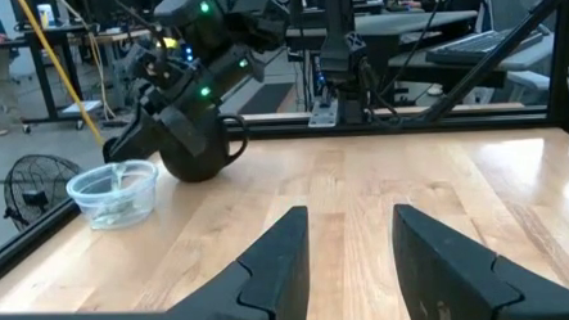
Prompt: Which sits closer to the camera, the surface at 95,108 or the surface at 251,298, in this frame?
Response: The nearer one is the surface at 251,298.

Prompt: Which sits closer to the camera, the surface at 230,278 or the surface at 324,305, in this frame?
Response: The nearer one is the surface at 230,278.

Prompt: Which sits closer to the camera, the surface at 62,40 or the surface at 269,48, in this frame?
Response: The nearer one is the surface at 269,48.

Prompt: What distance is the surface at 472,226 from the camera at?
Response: About 43.8 centimeters.

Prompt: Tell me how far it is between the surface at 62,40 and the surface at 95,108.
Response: Best guess: 67.2 centimeters.

